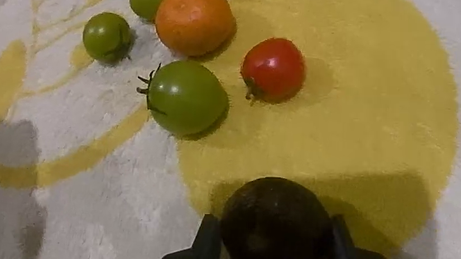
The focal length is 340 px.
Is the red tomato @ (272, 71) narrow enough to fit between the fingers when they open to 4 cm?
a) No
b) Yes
b
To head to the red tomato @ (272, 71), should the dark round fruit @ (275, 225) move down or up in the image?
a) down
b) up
b
